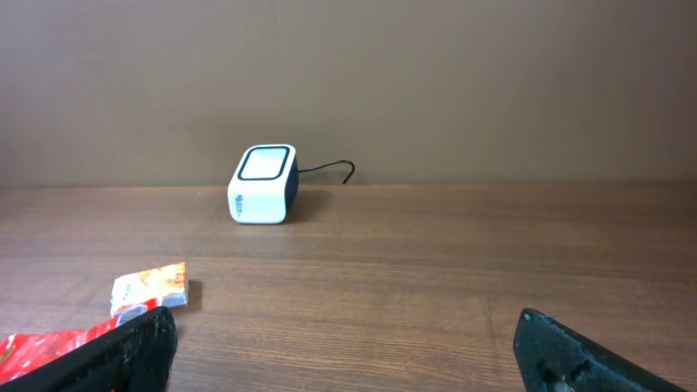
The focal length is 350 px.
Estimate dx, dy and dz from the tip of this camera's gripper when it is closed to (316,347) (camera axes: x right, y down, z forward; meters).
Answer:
(-0.026, 0.103, 0.222)

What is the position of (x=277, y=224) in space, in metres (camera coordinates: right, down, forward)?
(-0.102, 0.045, 0.529)

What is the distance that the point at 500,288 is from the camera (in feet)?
1.208

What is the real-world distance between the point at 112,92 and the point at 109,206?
21.4cm

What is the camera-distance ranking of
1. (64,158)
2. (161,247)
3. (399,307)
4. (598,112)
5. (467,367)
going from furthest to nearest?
1. (64,158)
2. (598,112)
3. (161,247)
4. (399,307)
5. (467,367)

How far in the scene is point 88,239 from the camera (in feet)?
1.756

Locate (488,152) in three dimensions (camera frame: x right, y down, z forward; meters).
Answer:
(0.243, -0.071, 0.597)

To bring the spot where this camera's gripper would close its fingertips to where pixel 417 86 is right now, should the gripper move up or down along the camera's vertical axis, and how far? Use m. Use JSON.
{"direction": "up", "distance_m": 0.209}

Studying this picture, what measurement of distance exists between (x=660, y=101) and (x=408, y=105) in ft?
1.216

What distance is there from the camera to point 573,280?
37.0 centimetres

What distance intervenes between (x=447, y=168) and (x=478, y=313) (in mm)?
327

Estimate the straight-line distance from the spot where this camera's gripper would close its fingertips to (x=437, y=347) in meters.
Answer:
0.248

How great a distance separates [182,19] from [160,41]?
0.060 metres

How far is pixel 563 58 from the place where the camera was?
0.518 m

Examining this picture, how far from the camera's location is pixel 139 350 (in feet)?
0.259

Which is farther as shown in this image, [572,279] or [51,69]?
[51,69]

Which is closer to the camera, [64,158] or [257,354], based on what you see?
[257,354]

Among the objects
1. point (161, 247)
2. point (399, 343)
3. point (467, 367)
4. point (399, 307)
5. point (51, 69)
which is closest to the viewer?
point (467, 367)

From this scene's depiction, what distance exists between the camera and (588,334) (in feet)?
1.008

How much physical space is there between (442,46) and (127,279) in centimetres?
52.5

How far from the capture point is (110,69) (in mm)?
636

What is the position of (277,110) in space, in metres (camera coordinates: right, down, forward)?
(-0.120, -0.149, 0.623)

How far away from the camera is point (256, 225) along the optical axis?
1.744 ft

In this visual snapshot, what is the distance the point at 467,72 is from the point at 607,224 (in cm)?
29.0

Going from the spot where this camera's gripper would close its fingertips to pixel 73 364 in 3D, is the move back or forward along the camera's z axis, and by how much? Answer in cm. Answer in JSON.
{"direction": "back", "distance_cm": 3.2}

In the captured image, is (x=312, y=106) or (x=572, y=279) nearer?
(x=572, y=279)

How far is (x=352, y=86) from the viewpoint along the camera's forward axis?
0.585 m
